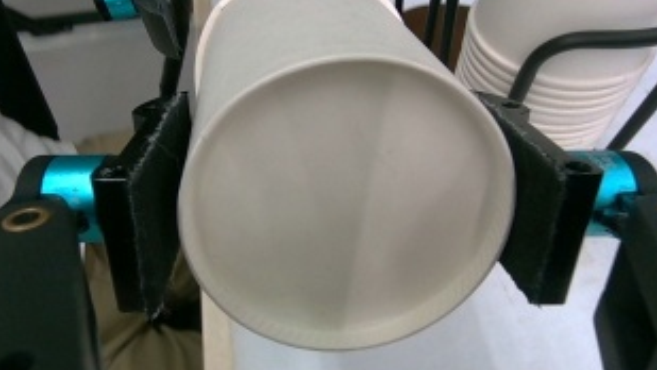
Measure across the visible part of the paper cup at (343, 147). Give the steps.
Actual size ≈ 5.7 cm
Edge pixels: (198, 279), (438, 63)
Apparent size = √((438 − 198)² + (279 − 63)²) = 323 px
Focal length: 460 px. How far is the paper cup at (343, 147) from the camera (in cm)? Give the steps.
Depth = focal length × actual size ÷ apparent size = 460 × 5.7 ÷ 323 = 8.1 cm
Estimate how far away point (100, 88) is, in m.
1.303
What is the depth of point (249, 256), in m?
0.087
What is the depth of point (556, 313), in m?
0.226
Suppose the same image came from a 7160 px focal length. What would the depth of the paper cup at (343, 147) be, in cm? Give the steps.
Depth = focal length × actual size ÷ apparent size = 7160 × 5.7 ÷ 323 = 126.4 cm
